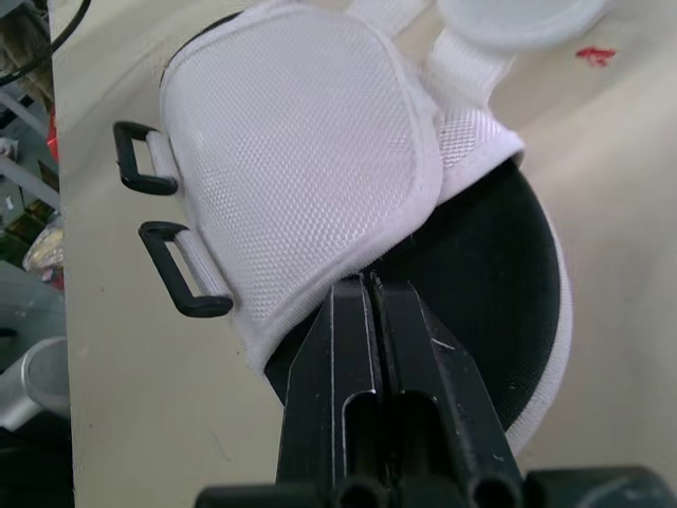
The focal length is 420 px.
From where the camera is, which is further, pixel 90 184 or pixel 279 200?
pixel 90 184

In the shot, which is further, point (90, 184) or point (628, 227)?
point (90, 184)

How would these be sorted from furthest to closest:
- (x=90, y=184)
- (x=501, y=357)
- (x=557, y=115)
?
(x=90, y=184), (x=557, y=115), (x=501, y=357)

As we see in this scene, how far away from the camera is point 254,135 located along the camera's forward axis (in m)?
0.120

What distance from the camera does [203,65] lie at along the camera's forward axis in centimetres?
13.8

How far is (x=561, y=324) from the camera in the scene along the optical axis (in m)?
0.093

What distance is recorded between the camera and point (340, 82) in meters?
0.118

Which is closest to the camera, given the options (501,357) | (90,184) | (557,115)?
(501,357)

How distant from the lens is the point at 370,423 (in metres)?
0.061

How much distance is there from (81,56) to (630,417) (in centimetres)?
42.2

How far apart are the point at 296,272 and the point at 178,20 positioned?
28.9cm

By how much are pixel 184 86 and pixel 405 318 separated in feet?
0.371

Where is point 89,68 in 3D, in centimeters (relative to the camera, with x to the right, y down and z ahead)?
(-19.6, -14.5, 32.0)

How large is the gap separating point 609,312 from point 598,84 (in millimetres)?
83

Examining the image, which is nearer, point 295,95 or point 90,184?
point 295,95

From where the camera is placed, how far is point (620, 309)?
10.5cm

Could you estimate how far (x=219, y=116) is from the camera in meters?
0.128

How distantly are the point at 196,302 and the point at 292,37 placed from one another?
0.089 m

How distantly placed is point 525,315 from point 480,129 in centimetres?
5.1

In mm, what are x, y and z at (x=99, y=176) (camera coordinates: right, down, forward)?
(-141, -45, 241)

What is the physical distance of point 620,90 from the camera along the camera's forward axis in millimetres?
136

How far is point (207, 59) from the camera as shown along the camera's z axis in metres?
0.138

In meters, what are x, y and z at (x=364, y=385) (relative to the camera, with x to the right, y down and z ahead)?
(0.004, 0.020, 0.061)
